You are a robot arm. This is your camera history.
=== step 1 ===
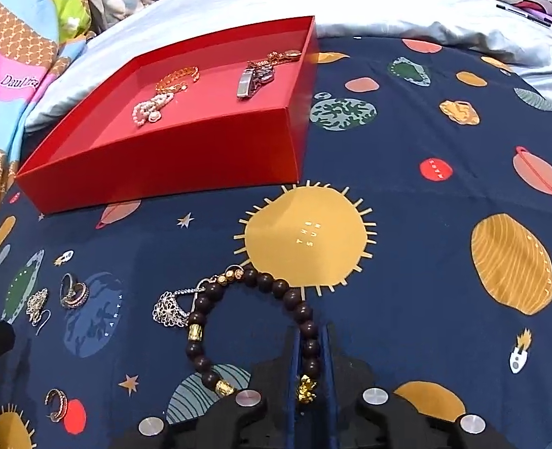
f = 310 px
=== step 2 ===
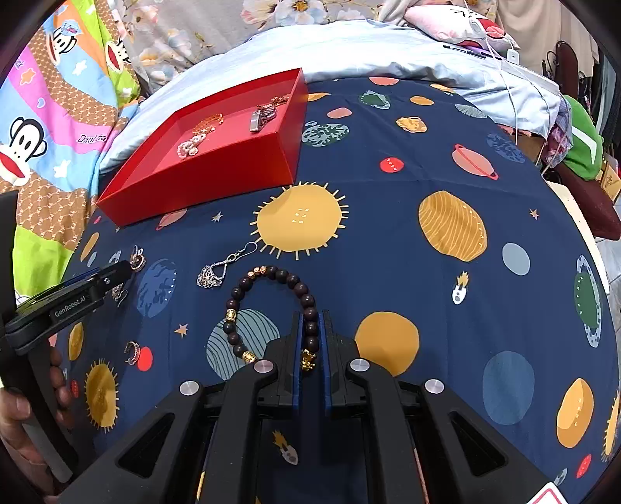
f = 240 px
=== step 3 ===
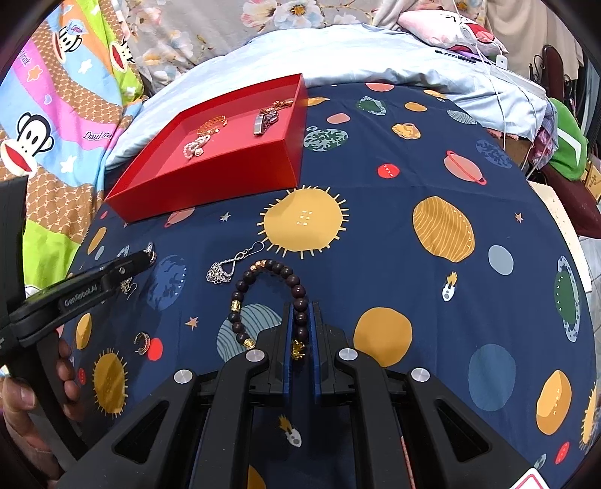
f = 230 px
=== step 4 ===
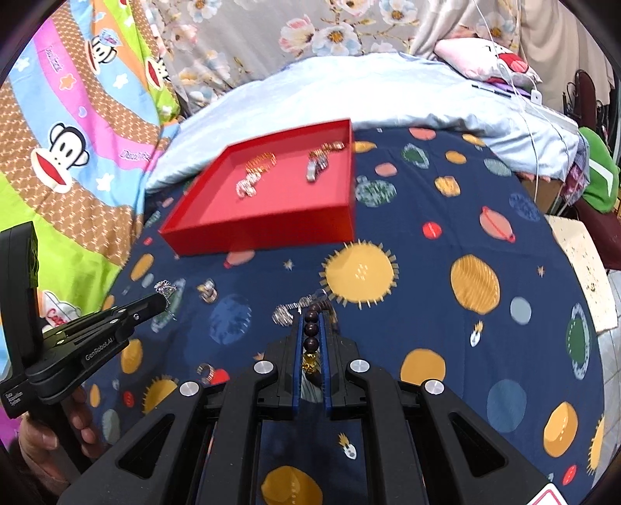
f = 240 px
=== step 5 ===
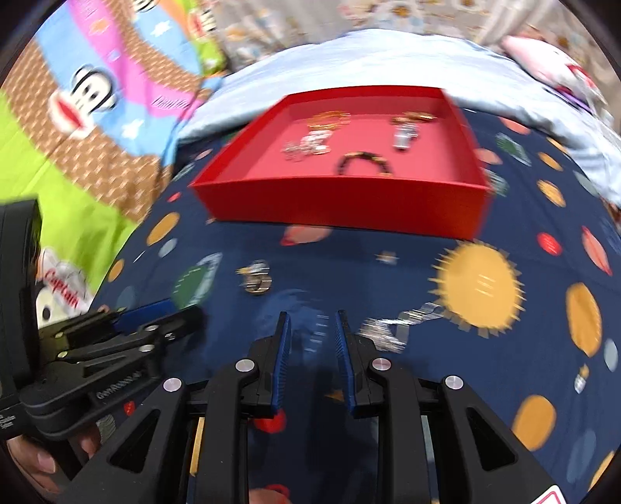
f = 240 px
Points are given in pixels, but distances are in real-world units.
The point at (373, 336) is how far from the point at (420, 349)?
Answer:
3.0 centimeters.
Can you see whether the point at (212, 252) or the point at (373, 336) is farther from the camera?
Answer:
The point at (212, 252).
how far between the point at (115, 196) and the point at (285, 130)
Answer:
33.3 centimeters.
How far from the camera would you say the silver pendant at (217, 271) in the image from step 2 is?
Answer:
16.1 centimeters.
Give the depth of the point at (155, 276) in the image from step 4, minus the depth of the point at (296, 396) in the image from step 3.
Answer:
18.3 centimeters.
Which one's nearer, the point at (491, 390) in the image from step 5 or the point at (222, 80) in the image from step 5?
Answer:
The point at (491, 390) in the image from step 5.
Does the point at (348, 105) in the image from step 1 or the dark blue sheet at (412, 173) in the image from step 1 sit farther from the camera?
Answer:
The point at (348, 105) in the image from step 1.
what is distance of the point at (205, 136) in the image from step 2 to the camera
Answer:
30.2 centimeters.
